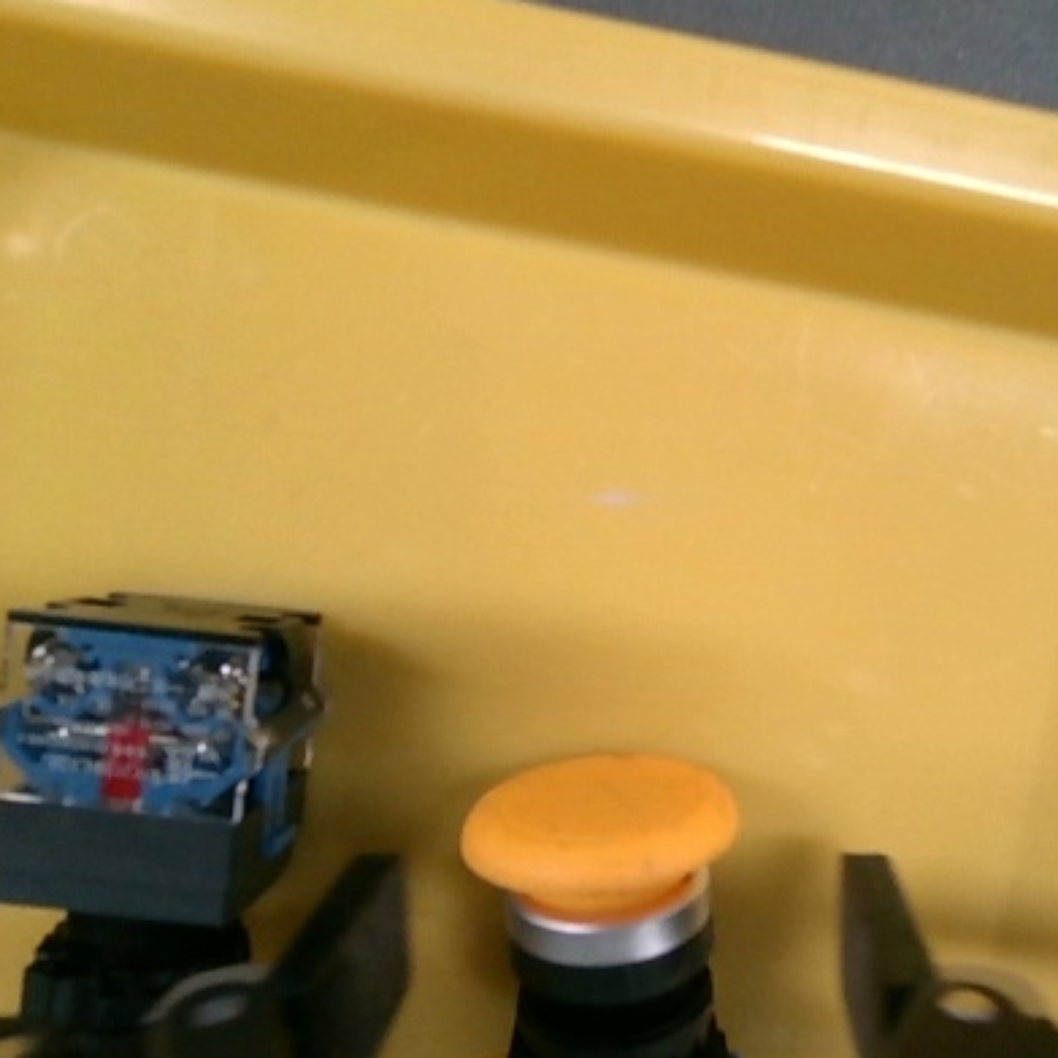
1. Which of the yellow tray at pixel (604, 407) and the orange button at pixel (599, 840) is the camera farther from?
yellow tray
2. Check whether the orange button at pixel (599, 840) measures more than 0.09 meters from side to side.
no
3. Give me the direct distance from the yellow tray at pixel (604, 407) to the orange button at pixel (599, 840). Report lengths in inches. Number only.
2.6
